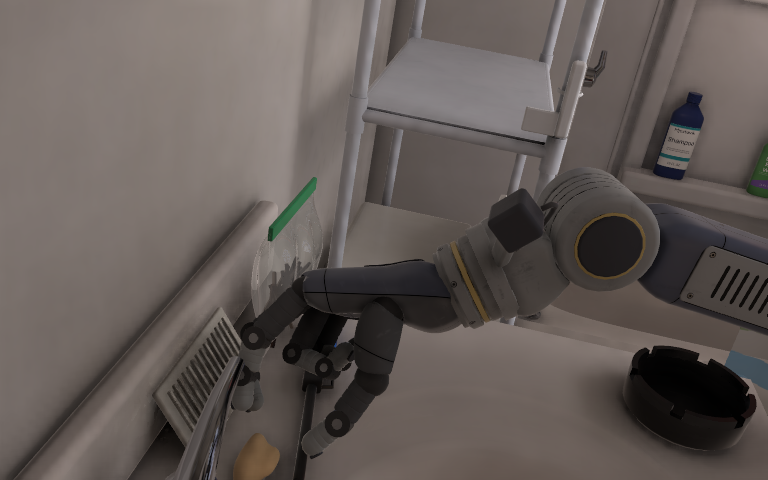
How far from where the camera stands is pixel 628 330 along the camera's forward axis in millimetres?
1683

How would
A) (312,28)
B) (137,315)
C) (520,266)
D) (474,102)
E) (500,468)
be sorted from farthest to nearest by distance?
(474,102) → (312,28) → (500,468) → (137,315) → (520,266)

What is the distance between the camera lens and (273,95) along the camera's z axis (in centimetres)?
69.5

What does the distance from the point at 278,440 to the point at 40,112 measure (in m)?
0.295

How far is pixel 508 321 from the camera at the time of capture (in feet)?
2.856

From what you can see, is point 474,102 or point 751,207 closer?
point 474,102

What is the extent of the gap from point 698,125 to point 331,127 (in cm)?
135.1

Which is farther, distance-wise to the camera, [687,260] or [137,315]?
[137,315]

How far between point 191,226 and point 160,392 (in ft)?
0.435

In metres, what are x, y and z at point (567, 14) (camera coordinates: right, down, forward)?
(0.326, -0.401, 1.308)

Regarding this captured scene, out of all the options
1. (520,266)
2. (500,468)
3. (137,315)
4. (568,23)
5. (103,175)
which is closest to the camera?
(103,175)

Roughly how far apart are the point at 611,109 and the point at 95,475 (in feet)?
6.215

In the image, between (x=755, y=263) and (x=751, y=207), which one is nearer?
(x=755, y=263)

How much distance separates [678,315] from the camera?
219.2 centimetres

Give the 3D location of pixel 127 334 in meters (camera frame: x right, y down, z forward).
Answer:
(-0.168, 0.062, 0.481)

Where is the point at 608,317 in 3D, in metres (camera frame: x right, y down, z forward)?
(0.679, 0.235, 2.228)

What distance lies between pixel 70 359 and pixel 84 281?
45mm

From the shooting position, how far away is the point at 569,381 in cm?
65.5

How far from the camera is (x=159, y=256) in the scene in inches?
19.93

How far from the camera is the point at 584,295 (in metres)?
2.214

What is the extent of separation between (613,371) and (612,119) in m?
1.530

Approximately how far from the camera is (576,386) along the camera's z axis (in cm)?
65.0

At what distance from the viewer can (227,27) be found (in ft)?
1.768
